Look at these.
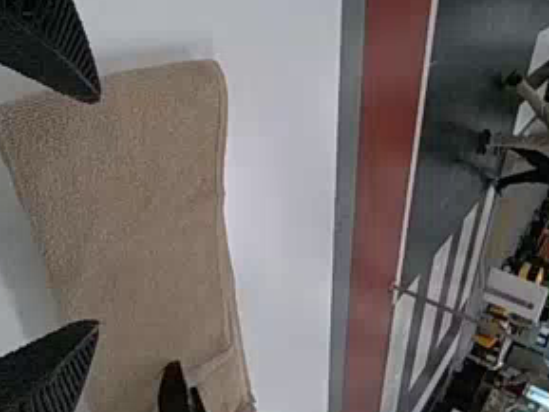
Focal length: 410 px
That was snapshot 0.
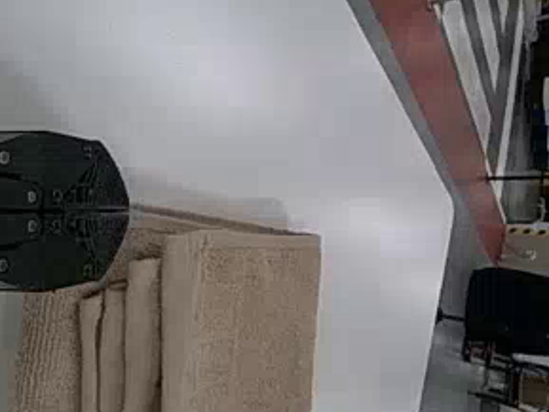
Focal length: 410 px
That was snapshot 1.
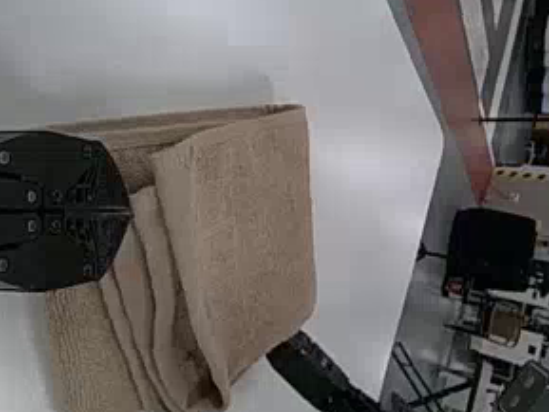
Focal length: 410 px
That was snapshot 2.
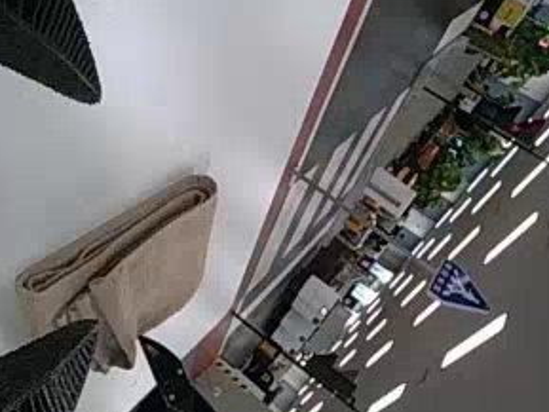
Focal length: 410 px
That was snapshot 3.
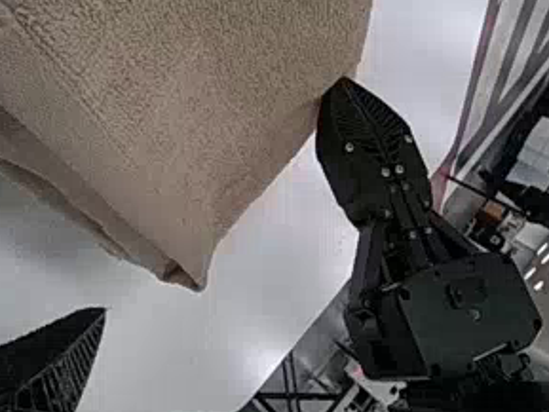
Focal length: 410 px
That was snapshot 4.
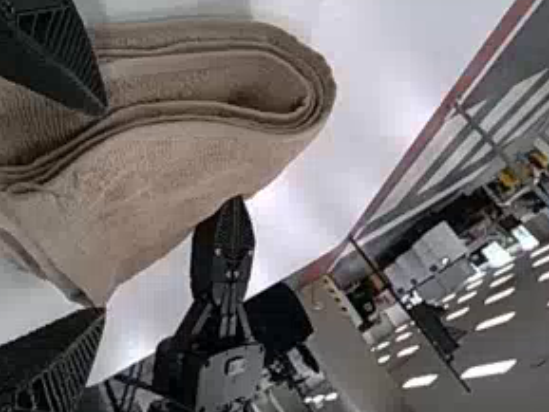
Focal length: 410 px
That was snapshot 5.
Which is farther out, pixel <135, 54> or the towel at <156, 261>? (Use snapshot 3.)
the towel at <156, 261>
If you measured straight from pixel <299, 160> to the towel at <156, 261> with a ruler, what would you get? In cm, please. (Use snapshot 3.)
336.8 centimeters
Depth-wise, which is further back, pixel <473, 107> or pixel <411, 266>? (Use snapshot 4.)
pixel <473, 107>
